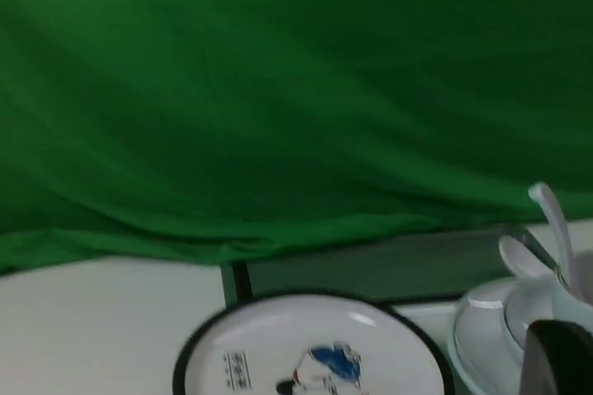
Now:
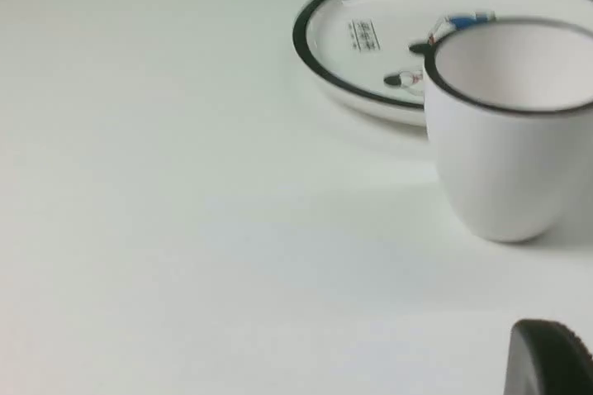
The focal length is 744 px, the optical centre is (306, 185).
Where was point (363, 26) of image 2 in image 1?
[237, 357]
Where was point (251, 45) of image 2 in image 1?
[134, 374]
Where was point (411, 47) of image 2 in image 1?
[278, 386]
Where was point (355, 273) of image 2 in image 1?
out of view
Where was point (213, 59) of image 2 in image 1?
[98, 393]
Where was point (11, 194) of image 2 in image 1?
out of view
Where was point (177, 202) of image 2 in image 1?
out of view
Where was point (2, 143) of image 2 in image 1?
out of view
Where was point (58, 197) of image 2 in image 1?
out of view
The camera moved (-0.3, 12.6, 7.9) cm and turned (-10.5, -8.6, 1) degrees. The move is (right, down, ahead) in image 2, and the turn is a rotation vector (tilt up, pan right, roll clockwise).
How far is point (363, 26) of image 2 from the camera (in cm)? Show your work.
Match in image 1: (237, 357)
Lens distortion: small
Without the rotation = (237, 357) rotated by (10.5, 8.6, -1) degrees = (351, 217)
Shift in y = 217 − 26 = 191 px
Pixels from centre = 217 − 185 = 32 px
Depth = (focal length × move down − pixels from centre × move ahead) ÷ shift = (744 × 12.6 − 32 × 7.9) ÷ 191 = (9374.4 − 252.8) ÷ 191 = 9121.6 ÷ 191 = 47.8 cm
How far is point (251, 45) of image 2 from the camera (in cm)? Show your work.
Match in image 1: (134, 374)
Lens distortion: small
Without the rotation = (134, 374) rotated by (10.5, 8.6, -1) degrees = (254, 233)
Shift in y = 233 − 45 = 188 px
Pixels from centre = 233 − 185 = 48 px
Depth = (focal length × move down − pixels from centre × move ahead) ÷ shift = (744 × 12.6 − 48 × 7.9) ÷ 188 = (9374.4 − 379.2) ÷ 188 = 8995.2 ÷ 188 = 47.8 cm
